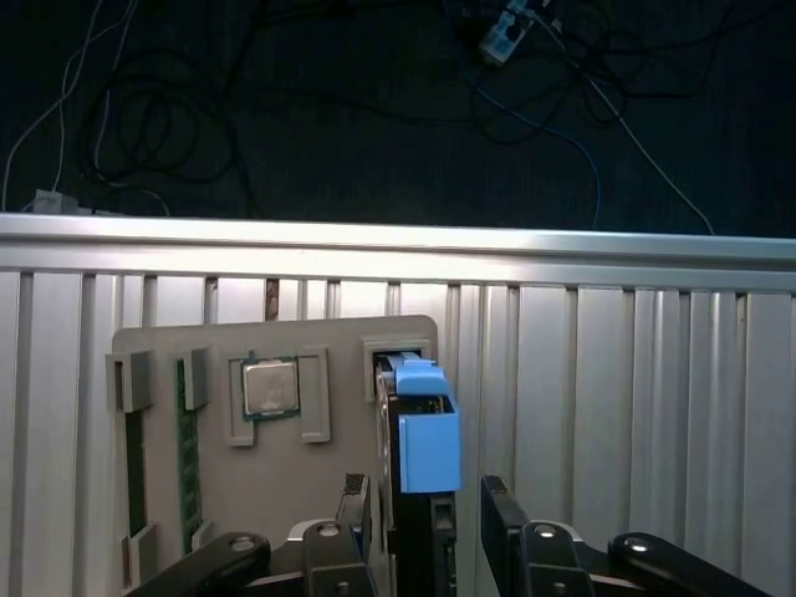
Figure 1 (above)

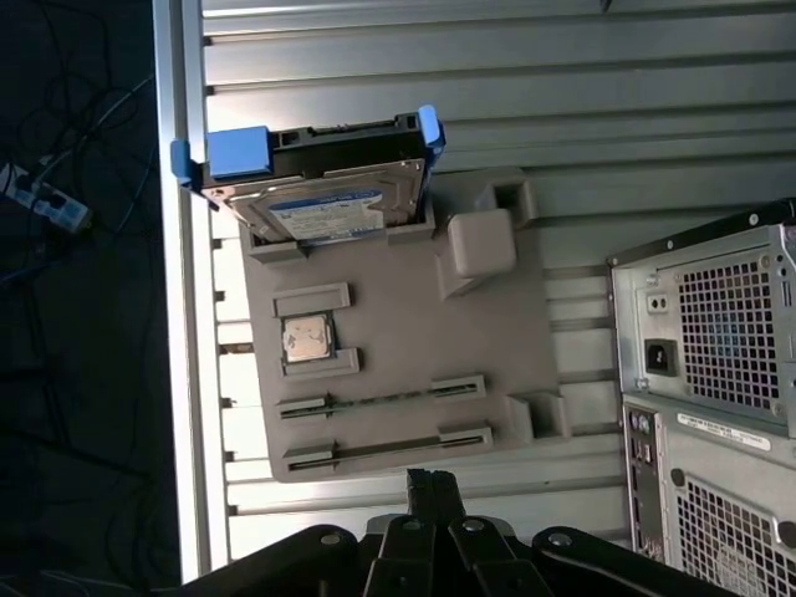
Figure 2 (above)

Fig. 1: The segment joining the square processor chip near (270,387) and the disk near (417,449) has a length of 0.164 m.
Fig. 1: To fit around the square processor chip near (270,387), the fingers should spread 0.032 m.
